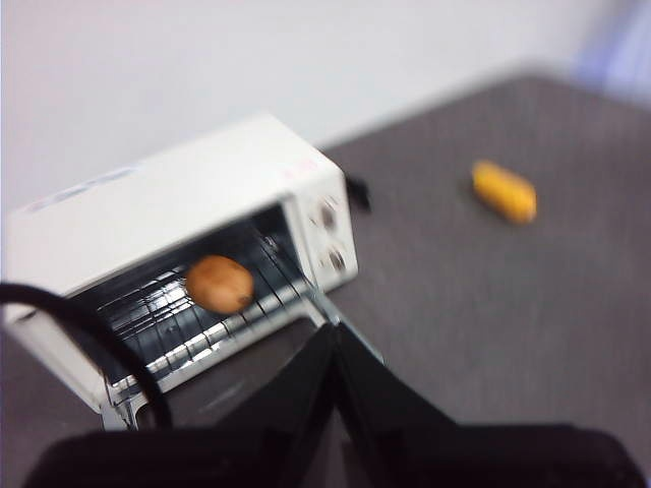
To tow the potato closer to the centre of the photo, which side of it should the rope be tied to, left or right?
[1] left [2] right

[2] right

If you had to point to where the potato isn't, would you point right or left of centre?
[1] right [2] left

[1] right

